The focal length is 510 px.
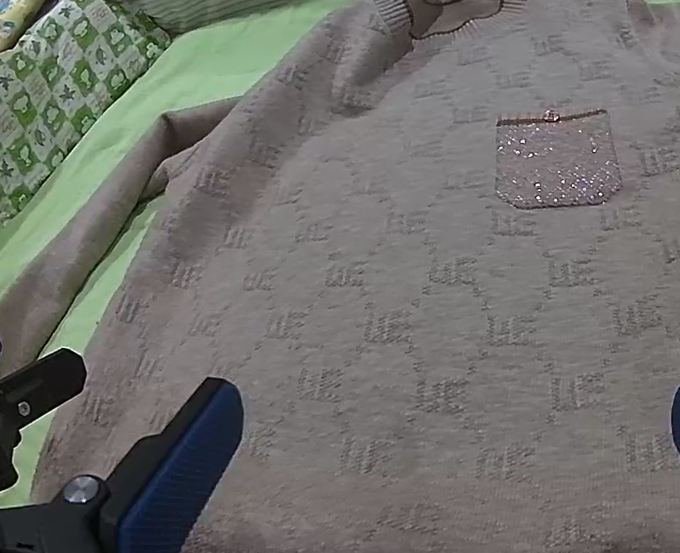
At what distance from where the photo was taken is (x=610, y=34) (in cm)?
27.0

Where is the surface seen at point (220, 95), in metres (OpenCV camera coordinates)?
(-0.123, -0.171, 0.468)

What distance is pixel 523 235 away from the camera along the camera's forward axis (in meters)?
0.23

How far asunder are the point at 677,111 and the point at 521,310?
14.8 cm

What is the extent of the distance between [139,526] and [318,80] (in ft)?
1.07

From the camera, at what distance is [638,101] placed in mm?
236

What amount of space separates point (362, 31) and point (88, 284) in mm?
293

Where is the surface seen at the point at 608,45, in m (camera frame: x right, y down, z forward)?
(0.166, -0.148, 0.267)

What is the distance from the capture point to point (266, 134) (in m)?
0.33

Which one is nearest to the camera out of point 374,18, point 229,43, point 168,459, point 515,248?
point 168,459

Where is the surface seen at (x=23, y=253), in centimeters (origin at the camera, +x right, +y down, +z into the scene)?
(-33.3, -1.5, 45.4)

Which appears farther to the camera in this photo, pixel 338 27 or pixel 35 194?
pixel 35 194

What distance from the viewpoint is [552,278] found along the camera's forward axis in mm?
206

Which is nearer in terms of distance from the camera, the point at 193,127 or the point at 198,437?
the point at 198,437

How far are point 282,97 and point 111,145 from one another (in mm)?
272

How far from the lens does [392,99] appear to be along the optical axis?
32.4 centimetres

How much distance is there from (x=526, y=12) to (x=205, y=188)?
0.830 ft

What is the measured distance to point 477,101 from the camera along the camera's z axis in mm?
291

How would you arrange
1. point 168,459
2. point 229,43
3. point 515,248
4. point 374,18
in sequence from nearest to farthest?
1. point 168,459
2. point 515,248
3. point 374,18
4. point 229,43

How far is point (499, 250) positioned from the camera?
0.740ft

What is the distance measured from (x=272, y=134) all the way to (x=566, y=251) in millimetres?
204

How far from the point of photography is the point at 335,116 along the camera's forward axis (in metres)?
0.34

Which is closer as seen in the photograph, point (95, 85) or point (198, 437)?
point (198, 437)
